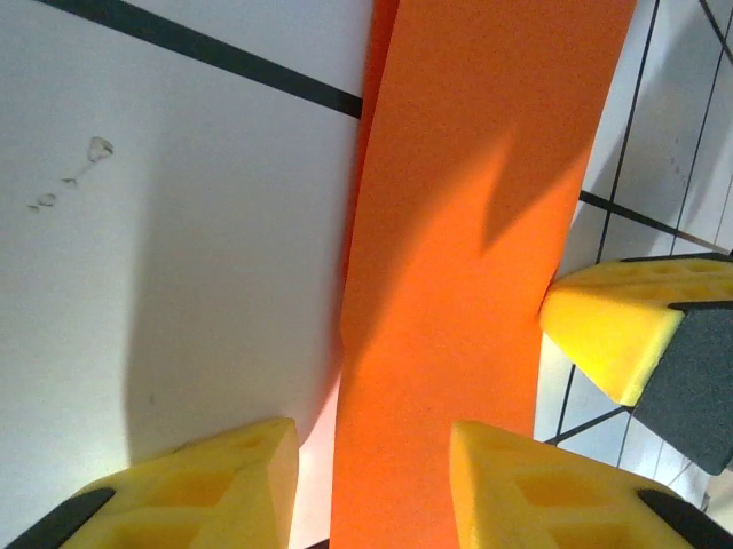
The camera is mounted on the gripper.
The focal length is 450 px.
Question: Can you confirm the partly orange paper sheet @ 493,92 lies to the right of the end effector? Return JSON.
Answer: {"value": true}

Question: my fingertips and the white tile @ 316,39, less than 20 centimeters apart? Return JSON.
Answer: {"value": true}

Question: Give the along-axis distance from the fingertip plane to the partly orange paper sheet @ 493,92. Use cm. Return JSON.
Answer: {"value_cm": 5.1}

